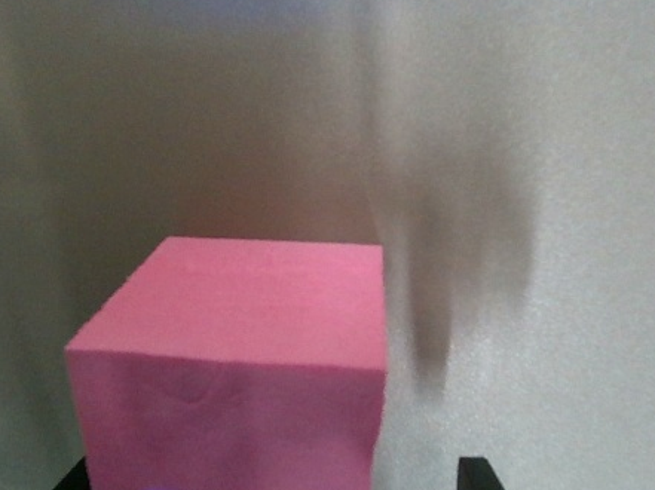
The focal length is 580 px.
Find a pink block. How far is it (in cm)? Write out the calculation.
Location: (229, 370)
Edges: (76, 406), (379, 421)
Size in the image = √((379 - 76)² + (421 - 406)²) = 303 px
True size ≈ 5.7 cm
Depth = focal length · true size / size in the image = 580 · 5.7 / 303 = 10.9 cm
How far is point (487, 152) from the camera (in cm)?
14.2
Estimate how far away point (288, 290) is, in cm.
12.9
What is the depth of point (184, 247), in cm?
15.1
